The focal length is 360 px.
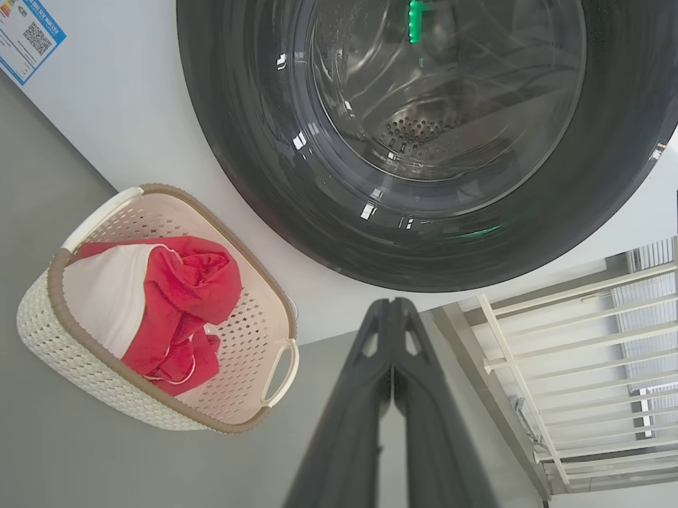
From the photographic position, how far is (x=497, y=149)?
0.413m

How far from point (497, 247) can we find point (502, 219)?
3.5 centimetres

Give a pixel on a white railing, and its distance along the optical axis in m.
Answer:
(582, 361), 1.776 m

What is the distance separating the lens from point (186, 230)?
1.745ft

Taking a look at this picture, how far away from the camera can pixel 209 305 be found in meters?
0.424

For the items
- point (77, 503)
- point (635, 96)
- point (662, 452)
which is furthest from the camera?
point (662, 452)

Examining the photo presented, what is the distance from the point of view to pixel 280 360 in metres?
0.596

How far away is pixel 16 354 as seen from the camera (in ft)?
1.352

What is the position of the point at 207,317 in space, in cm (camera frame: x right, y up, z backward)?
(-15.2, -7.7, -44.3)

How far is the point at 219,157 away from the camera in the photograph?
1.440ft

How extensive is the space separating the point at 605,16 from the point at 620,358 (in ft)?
6.843

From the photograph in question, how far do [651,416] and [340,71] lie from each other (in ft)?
9.051

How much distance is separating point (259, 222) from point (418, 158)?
9.33 inches

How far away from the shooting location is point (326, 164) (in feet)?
1.506

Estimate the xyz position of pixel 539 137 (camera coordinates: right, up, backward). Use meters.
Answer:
(0.221, 0.129, -0.373)

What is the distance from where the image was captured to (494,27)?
1.191 feet

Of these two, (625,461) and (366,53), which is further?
(625,461)

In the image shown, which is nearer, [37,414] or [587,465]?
[37,414]
